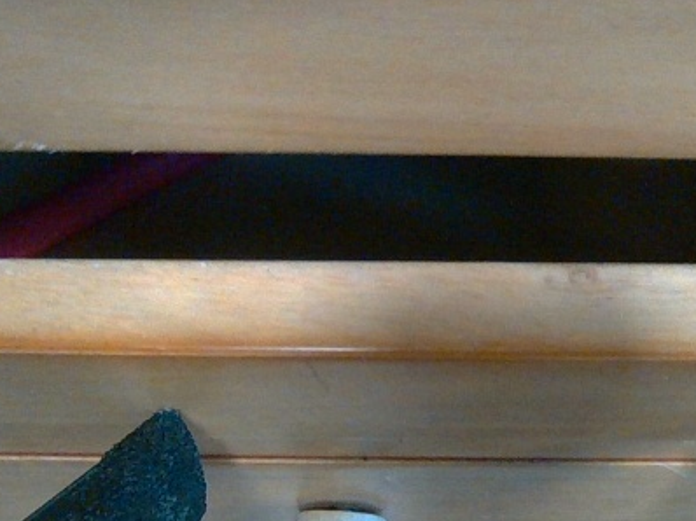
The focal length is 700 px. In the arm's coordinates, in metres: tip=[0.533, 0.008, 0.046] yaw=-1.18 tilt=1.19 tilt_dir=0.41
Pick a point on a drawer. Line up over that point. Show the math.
Drawer: at (394, 308)
Where the gripper would land: (449, 433)
Gap right in the image ~ -0.007 m
Gap up in the image ~ 0.001 m
Image right, in the arm's axes = (cos(yaw), sin(yaw)) = (cos(-1.18), sin(-1.18)) = (0.381, -0.925)
Image up, in the arm's axes = (-sin(yaw), cos(yaw)) = (0.925, 0.381)
Move = gap right * image right + gap up * image up = -0.007 * (0.381, -0.925) + 0.001 * (0.925, 0.381) = (-0.002, 0.007) m
Target = tip + move = (0.533, 0.008) + (-0.002, 0.007) = (0.531, 0.015) m
Distance to move = sqrt((-0.002)**2 + 0.007**2) = 0.007 m
Lined up before moving (within 0.02 m)? 0.007 < 0.02, so yes
